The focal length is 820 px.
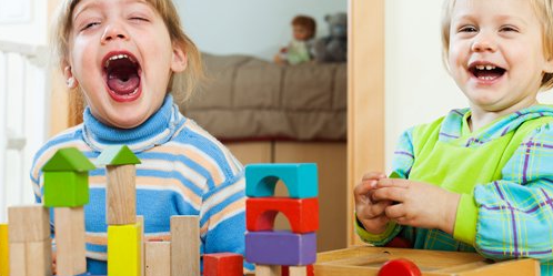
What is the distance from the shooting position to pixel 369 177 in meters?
1.07

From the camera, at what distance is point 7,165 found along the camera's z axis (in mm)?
2391

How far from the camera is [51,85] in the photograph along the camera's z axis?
236 centimetres

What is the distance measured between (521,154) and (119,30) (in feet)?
2.00

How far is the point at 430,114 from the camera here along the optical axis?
1885 mm

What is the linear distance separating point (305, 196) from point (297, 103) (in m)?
2.18

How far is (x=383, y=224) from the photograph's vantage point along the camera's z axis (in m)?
1.12

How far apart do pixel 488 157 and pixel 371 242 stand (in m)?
0.21

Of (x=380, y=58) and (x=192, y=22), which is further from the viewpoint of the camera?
(x=192, y=22)

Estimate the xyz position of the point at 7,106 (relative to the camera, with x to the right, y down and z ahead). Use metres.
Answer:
(-0.72, -0.08, 2.22)

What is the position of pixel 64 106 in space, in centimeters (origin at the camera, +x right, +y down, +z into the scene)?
(-60, -9, 235)

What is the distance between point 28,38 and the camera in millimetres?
2414

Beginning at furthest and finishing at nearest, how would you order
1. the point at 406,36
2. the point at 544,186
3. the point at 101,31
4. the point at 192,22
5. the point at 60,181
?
the point at 192,22, the point at 406,36, the point at 101,31, the point at 544,186, the point at 60,181

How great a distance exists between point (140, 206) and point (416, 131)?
436 mm

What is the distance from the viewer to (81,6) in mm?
1261

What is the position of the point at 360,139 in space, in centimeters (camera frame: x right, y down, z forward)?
(20, 0, 198)

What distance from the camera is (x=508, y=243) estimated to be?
946 millimetres

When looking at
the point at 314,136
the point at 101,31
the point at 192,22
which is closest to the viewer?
the point at 101,31

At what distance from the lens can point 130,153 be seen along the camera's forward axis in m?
0.87

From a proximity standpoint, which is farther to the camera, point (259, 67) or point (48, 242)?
point (259, 67)

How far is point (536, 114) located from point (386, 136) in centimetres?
89

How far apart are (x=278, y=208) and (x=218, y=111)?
2254 millimetres
